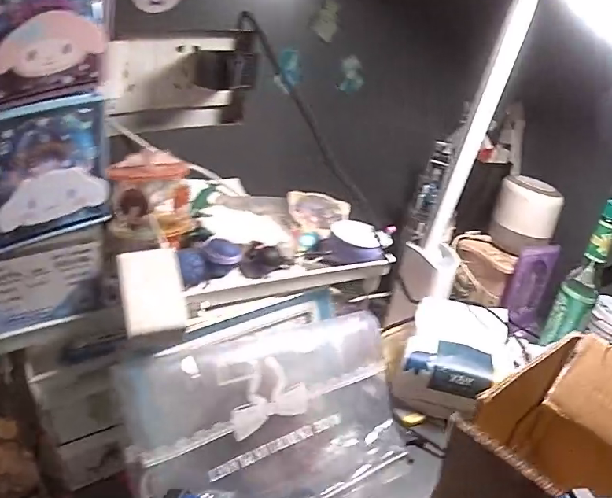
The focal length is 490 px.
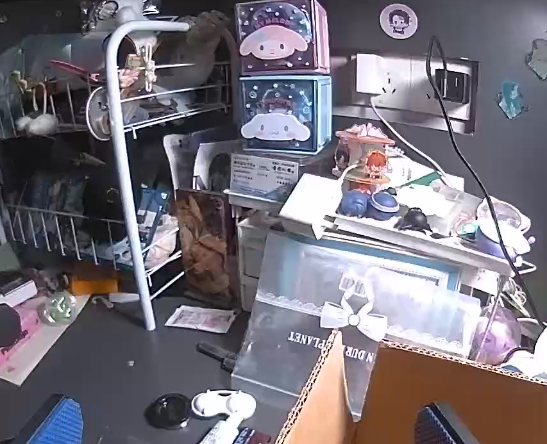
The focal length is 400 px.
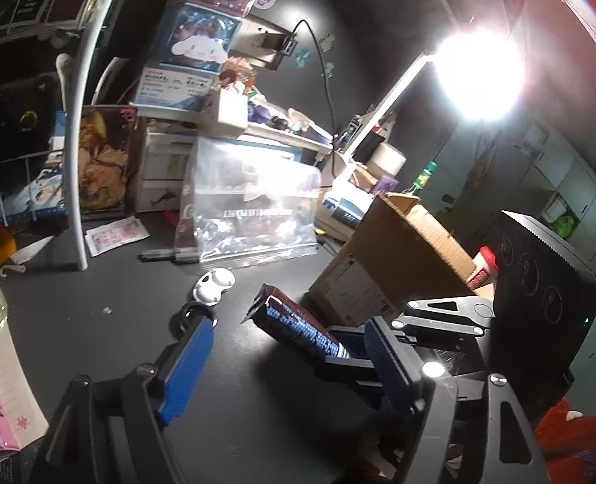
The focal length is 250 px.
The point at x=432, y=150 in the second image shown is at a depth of 49.1 cm.
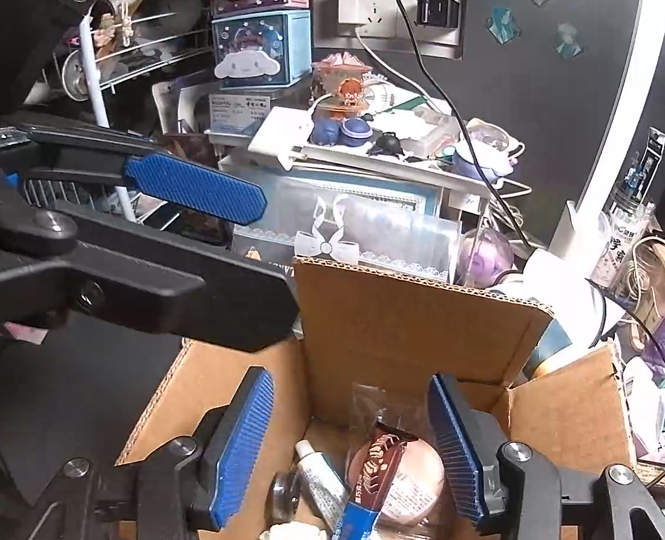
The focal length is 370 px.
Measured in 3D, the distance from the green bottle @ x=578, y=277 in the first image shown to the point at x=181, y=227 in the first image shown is 43.4 cm.
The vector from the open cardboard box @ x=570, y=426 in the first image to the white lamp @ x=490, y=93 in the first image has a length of 31.0 cm.
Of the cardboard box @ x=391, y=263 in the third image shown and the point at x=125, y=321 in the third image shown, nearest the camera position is the point at x=125, y=321 in the third image shown.
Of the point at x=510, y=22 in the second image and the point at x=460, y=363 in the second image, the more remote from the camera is the point at x=510, y=22 in the second image.
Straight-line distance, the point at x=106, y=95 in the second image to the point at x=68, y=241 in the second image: 24.0 cm.
